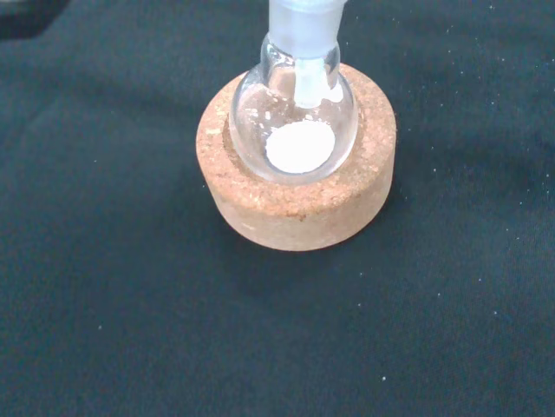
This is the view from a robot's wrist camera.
Q: What is the depth value of the small round-bottom flask at (x=294, y=114)? I need it in cm. Roughly is fine. Don't use digits.
A: nineteen centimetres
Q: What is the depth value of pixel (x=88, y=94)? I need it in cm. Roughly is fine. Don't use digits.
A: twenty-seven centimetres
Q: What is the depth value of pixel (x=511, y=323)? I need it in cm. Roughly is fine. Don't use digits.
A: nineteen centimetres
Q: What is the depth value of pixel (x=134, y=58)? I need it in cm. Roughly is fine. Don't use digits.
A: twenty-eight centimetres
Q: What is the depth value of pixel (x=470, y=22)? I need it in cm. Roughly is fine. Don't use digits.
A: twenty-seven centimetres
Q: What is the depth value of pixel (x=284, y=263)? I need it in cm. Roughly is fine. Don't use digits.
A: twenty-one centimetres
Q: Pixel (x=450, y=221) is it farther from camera than pixel (x=161, y=159)?
A: no
